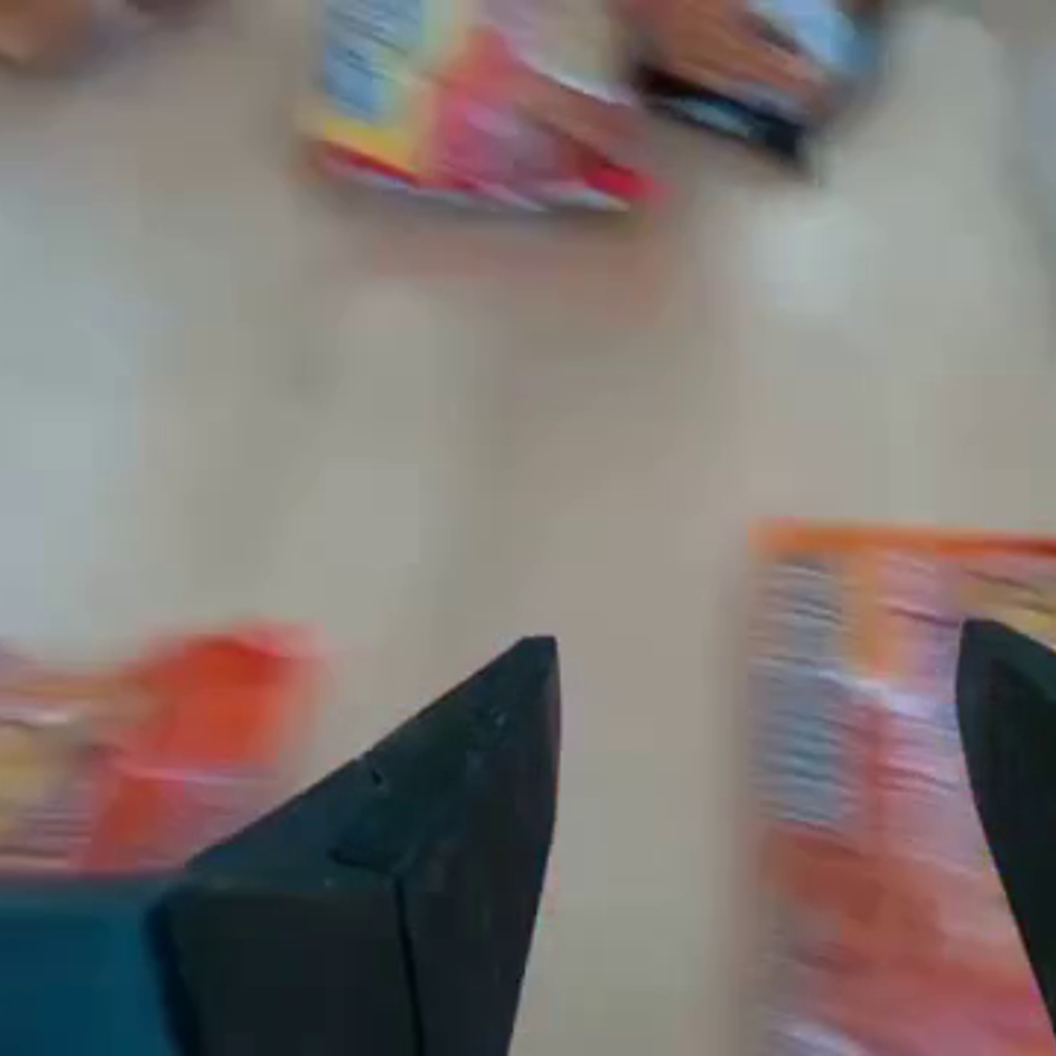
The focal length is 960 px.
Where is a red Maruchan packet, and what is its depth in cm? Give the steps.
Pixel: (473, 107)
Edge pixels: (306, 105), (638, 105)
Size in pixels = 638 - 306 = 332 px
Actual size ≈ 11.0 cm
Depth = focal length · actual size / size in pixels = 960 · 11.0 / 332 = 31.8 cm
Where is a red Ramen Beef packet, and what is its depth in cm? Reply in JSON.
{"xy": [755, 63], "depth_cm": 33.9}
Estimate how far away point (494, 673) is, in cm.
9.4
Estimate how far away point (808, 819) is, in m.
0.19
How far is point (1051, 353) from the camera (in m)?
0.32
